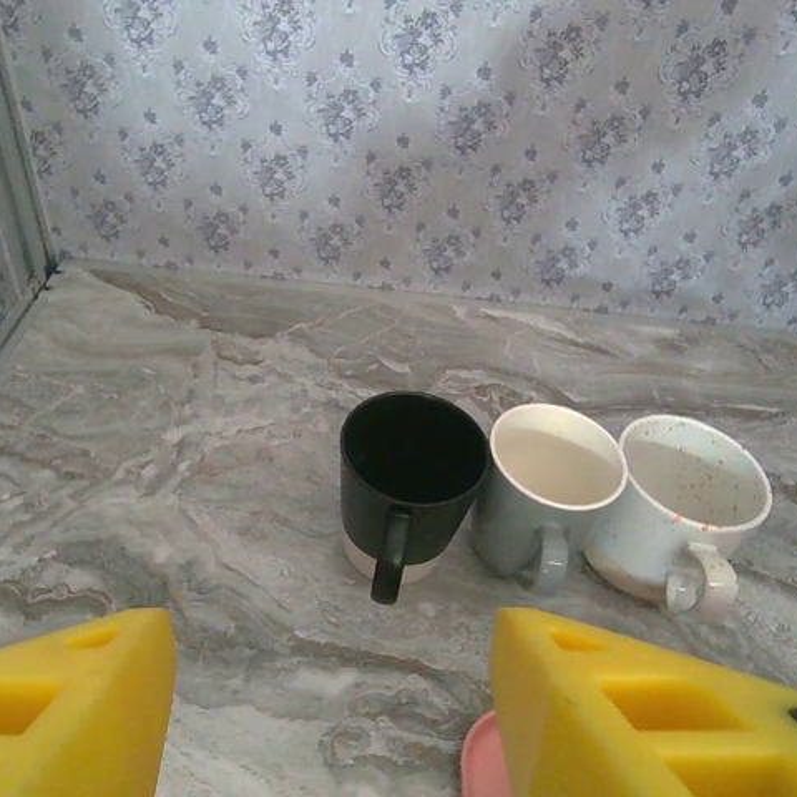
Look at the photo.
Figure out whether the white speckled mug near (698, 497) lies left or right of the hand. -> right
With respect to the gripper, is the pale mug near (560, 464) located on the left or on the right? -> right
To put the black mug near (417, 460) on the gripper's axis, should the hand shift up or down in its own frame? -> down
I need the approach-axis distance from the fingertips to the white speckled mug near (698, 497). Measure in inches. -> 11.7 inches
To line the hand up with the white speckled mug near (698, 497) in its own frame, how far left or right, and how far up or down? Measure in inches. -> 9.7 inches right / 6.9 inches down
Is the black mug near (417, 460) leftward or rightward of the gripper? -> right
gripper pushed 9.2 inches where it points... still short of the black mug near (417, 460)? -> yes
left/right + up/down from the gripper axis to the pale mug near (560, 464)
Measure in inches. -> 5.7 inches right / 5.6 inches down
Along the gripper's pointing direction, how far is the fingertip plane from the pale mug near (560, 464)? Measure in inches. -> 11.2 inches
